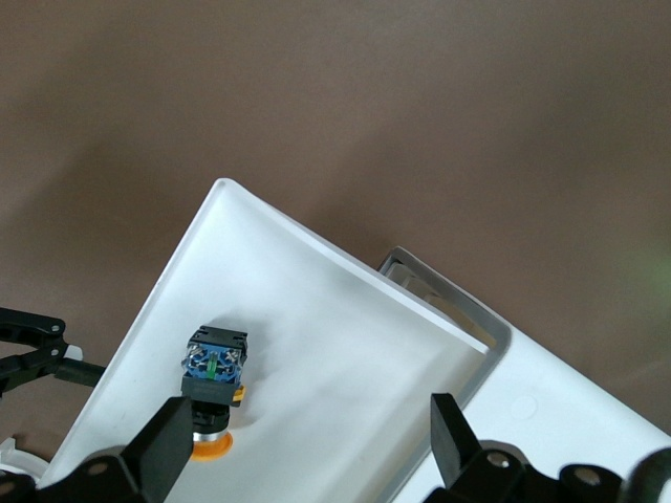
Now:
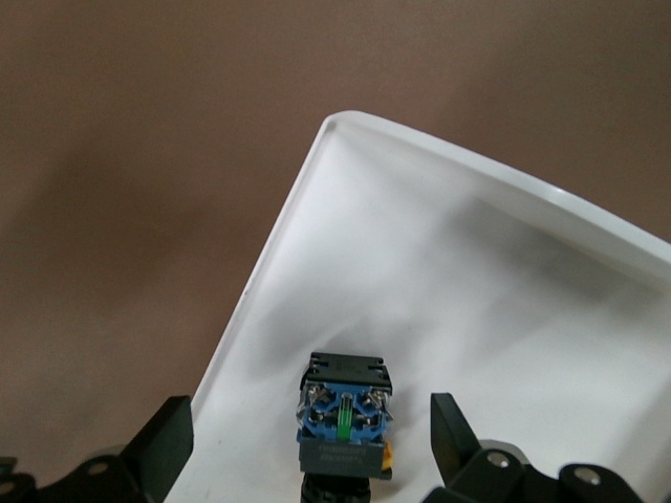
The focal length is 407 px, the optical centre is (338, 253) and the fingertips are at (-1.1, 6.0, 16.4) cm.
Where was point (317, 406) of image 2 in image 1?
[195, 358]
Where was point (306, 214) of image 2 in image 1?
[203, 237]
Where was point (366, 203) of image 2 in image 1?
[244, 235]
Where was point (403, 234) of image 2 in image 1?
[267, 258]
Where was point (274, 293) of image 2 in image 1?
[179, 285]
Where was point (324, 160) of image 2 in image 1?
[217, 204]
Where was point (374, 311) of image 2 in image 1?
[245, 304]
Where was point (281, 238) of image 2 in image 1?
[185, 250]
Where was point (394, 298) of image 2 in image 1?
[258, 297]
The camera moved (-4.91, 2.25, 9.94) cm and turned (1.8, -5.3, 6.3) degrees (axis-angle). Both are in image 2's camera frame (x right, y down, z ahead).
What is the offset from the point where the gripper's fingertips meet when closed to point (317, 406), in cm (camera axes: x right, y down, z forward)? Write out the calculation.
Match in image 1: (195, 358)
Lens distortion: small
Corrected for the turn = (195, 358) rotated by (-1.8, 5.3, -6.3) degrees = (248, 382)
Disparity in x = 248 - 317 = -69 px
Pixels from centre = 248 - 338 = -90 px
Depth = (focal length * move right - pixels from centre * move ahead) / disparity = (407 * (-4.91) - (-90) * 9.94) / (-69) = (-1998.37 - (-894.6)) / (-69) = -1103.77 / (-69) = 16.0 cm
Right of the camera = (x - centre x) * depth / focal length = (317 - 338) * 16.0 / 407 = -0.8 cm
Down from the camera = (y - centre y) * depth / focal length = (406 - 253) * 16.0 / 407 = 6.0 cm
Offset = (right, down, depth) - fingertips = (-0.8, 6.0, 16.0) - (-1.1, 6.0, 16.4) = (0.3, 0.0, -0.4) cm
If I closed now, would that point be between the fingertips? yes
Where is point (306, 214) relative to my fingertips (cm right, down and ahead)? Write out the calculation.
Match in image 1: (203, 237)
Lens distortion: small
Corrected for the turn = (203, 237) rotated by (-1.8, 5.3, -6.3) degrees = (243, 263)
Disparity in x = 243 - 306 = -63 px
Pixels from centre = 243 - 338 = -95 px
Depth = (focal length * move right - pixels from centre * move ahead) / disparity = (407 * (-4.91) - (-95) * 9.94) / (-63) = (-1998.37 - (-944.3)) / (-63) = -1054.07 / (-63) = 16.7 cm
Right of the camera = (x - centre x) * depth / focal length = (306 - 338) * 16.7 / 407 = -1.3 cm
Down from the camera = (y - centre y) * depth / focal length = (214 - 253) * 16.7 / 407 = -1.6 cm
Offset = (right, down, depth) - fingertips = (-1.3, -1.6, 16.7) - (-1.1, 6.0, 16.4) = (-0.2, -7.6, 0.3) cm
If I closed now, would that point be between the fingertips? no
